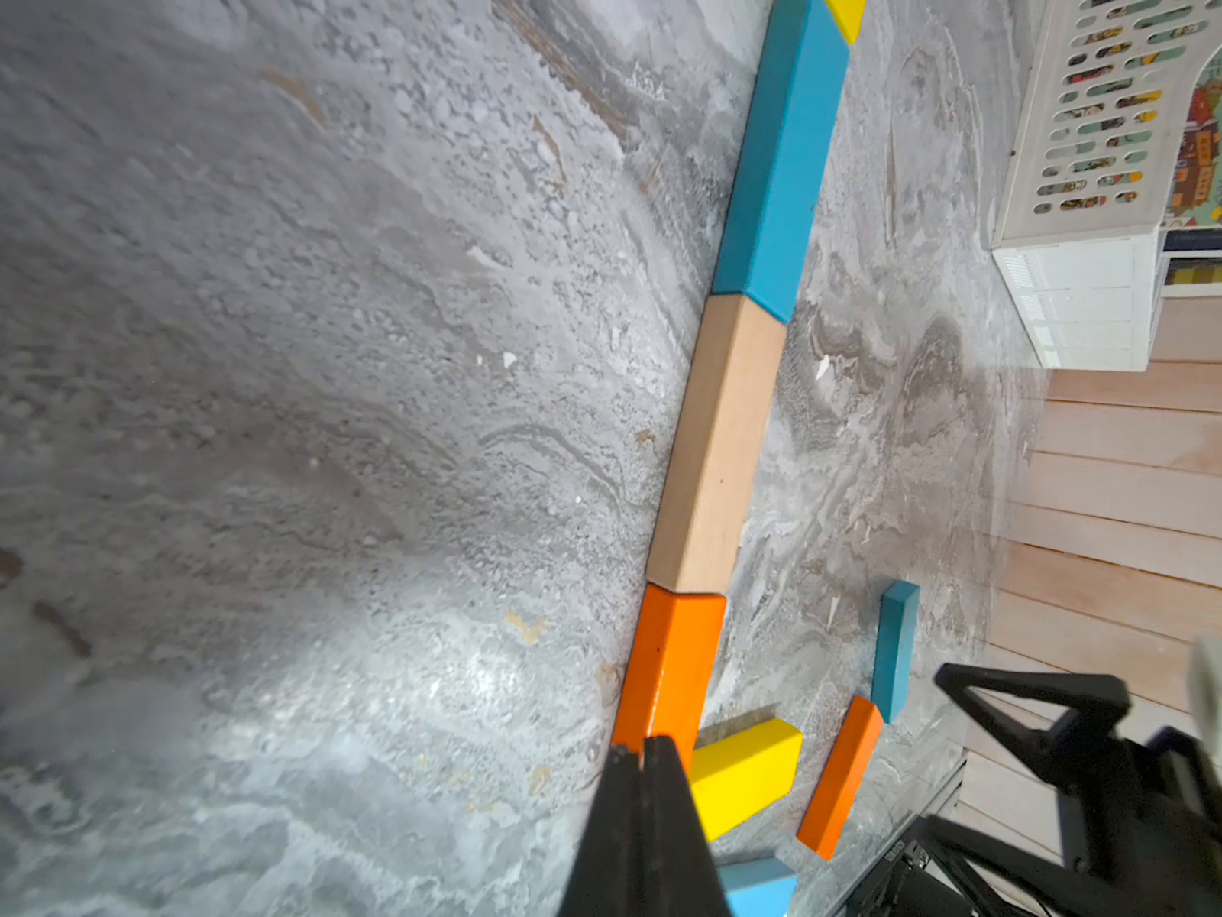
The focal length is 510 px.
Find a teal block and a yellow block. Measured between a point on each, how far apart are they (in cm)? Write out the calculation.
Teal block: at (804, 52), depth ≈ 16.0 cm
Yellow block: at (743, 772), depth ≈ 21.1 cm
Difference across the image ≈ 23.8 cm
Depth difference = 21.1 - 16.0 = 5.1 cm
Distance = sqrt(difference across the image^2 + depth difference^2) = sqrt(23.8^2 + 5.1^2) = 24.3 cm
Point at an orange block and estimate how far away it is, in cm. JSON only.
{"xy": [825, 819], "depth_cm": 30.6}
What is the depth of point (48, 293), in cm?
7.2
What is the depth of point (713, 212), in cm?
16.4
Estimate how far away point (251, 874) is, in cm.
10.2
